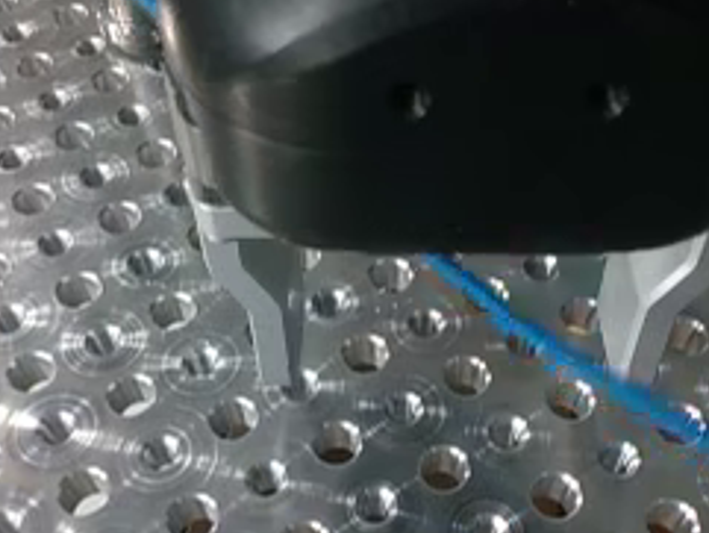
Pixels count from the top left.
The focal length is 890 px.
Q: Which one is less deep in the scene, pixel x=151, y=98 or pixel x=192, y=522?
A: pixel x=192, y=522
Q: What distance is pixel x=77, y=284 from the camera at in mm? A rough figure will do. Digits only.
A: 187
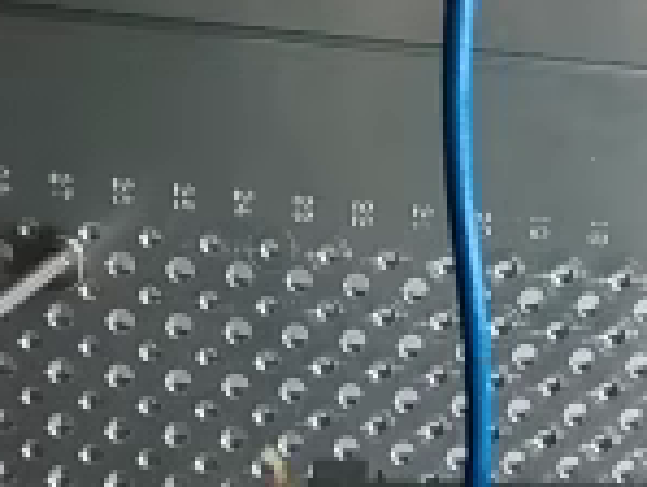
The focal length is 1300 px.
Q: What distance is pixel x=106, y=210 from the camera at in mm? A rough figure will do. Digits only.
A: 453
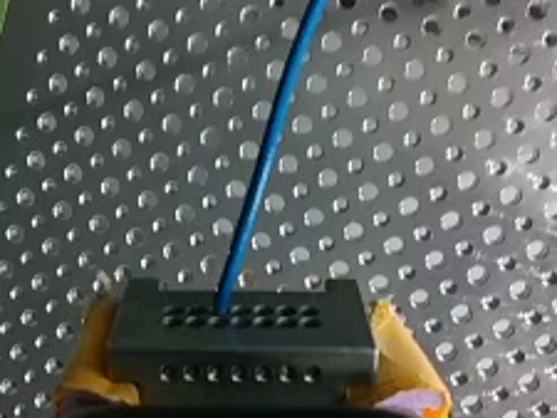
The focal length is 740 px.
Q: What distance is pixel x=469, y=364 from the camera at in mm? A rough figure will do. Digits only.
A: 360
